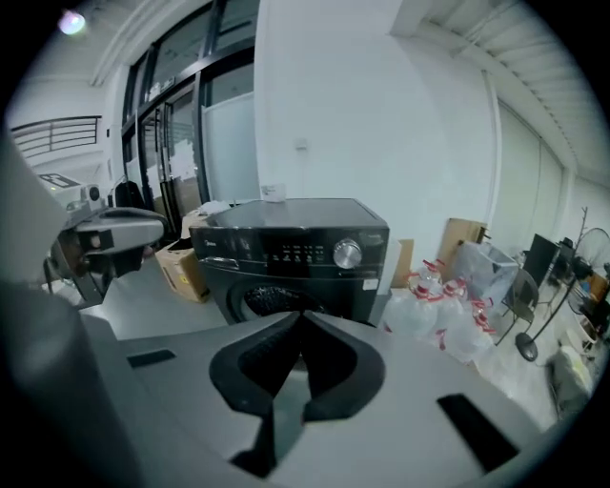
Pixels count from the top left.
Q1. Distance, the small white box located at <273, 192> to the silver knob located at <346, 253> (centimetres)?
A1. Close to 52.6 cm.

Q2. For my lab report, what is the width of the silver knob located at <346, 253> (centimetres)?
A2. Approximately 6.7 cm.

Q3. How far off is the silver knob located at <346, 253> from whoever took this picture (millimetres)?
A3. About 320 mm from the camera.

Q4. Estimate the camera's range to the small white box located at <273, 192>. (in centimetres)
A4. That's 68.8 cm.

